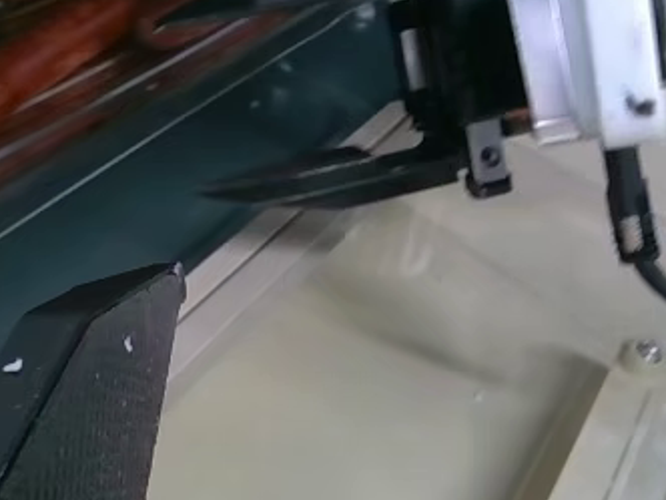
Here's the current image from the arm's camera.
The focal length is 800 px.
> Need the closer of the spot at pixel (41, 446) and the spot at pixel (225, 380) to the camera.
The spot at pixel (41, 446).
> Need the closer of the spot at pixel (562, 316) and the spot at pixel (482, 444) to the camera.
The spot at pixel (482, 444).
> Need the closer of the spot at pixel (470, 181) and the spot at pixel (390, 400) to the camera.
The spot at pixel (470, 181).
> Can you measure the spot at pixel (41, 446) to the spot at pixel (482, 444) (inches)? Roughly is fine. Write numbers in words.
Nine inches.
> Find the depth of the spot at pixel (255, 179). (in inches) Roughly is fine. Write numbers in words.
Eleven inches.
